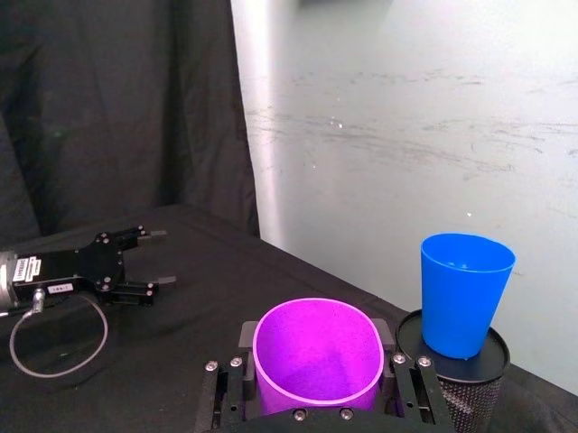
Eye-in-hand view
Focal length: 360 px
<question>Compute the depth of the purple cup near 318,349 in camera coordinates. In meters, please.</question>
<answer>0.167 m</answer>
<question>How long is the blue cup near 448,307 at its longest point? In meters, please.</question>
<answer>0.096 m</answer>
